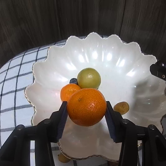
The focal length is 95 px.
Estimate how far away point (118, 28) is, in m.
0.374
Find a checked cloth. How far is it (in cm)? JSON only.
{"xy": [9, 97], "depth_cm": 19.7}
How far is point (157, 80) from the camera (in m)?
0.168
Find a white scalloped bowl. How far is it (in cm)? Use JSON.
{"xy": [102, 40], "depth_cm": 24.9}
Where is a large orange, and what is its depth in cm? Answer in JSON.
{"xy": [87, 107], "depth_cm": 9.2}
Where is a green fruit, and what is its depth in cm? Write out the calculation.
Position in the image: (89, 78)
Endpoints: (77, 77), (100, 78)
Size in pixels = √((100 − 77)² + (78 − 77)²) = 23 px
Physical size ≈ 4.6 cm
Distance = focal length × physical size ÷ size in pixels = 95 × 4.6 ÷ 23 = 19.0 cm
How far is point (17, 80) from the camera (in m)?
0.232
